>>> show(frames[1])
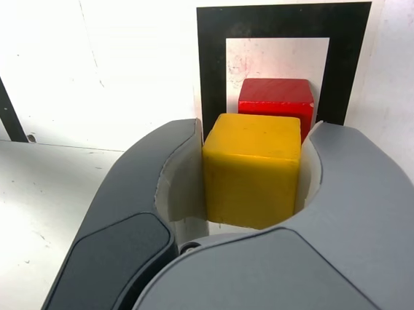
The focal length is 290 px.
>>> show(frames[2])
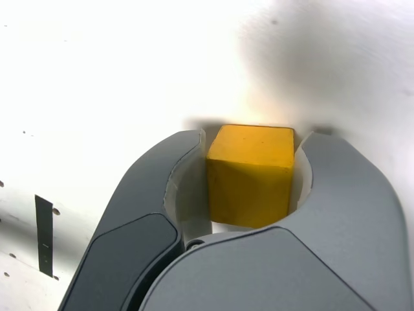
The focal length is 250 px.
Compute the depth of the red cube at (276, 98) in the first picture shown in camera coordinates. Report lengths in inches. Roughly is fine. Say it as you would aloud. Six inches
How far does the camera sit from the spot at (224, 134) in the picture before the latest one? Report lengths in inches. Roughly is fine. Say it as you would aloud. Five inches
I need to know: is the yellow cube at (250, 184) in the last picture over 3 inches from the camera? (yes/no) Yes
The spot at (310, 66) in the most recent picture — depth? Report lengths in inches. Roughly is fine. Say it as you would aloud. Five inches
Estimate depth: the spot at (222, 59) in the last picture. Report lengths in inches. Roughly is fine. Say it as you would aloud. Five inches
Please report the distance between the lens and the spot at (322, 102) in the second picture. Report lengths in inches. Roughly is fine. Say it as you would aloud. Five inches
